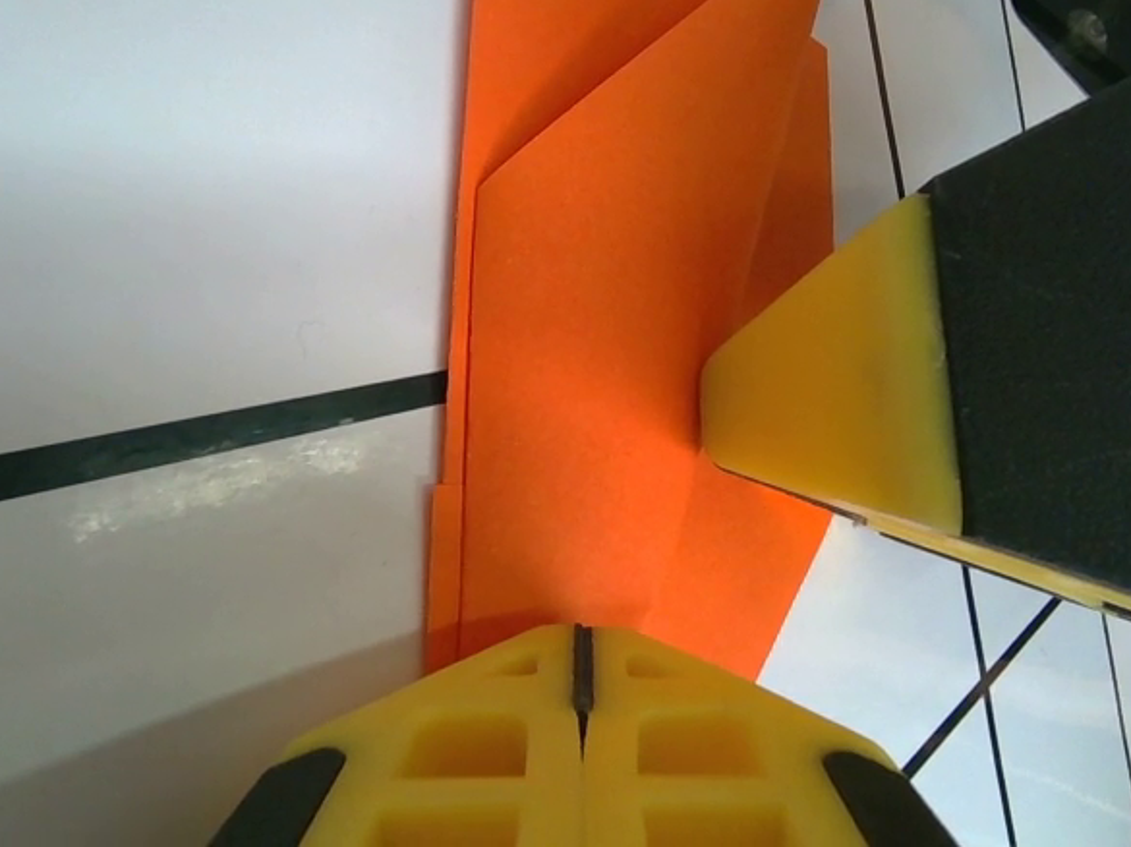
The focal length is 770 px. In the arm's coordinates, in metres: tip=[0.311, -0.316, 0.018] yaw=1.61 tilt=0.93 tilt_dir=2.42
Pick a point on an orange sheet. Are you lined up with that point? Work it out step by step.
Orange sheet: pixel (642, 204)
Going straight down, the gripper lands at: (535, 655)
Offset right in the picture ≈ 0.013 m
Offset up in the picture ≈ 0.064 m
Picture right, in the arm's axes = (cos(yaw), sin(yaw)) = (cos(1.61), sin(1.61)) = (-0.039, 0.999)
Picture up, in the arm's axes = (-sin(yaw), cos(yaw)) = (-0.999, -0.039)
Move = offset right × picture right + offset up × picture up = 0.013 × (-0.039, 0.999) + 0.064 × (-0.999, -0.039) = (-0.064, 0.010) m
New position = tip + move = (0.311, -0.316) + (-0.064, 0.010) = (0.247, -0.306) m
Length of the move = √((-0.064)² + 0.010²) = 0.065 m
Lined up (within 0.02 m)? 0.065 ≥ 0.02, so no
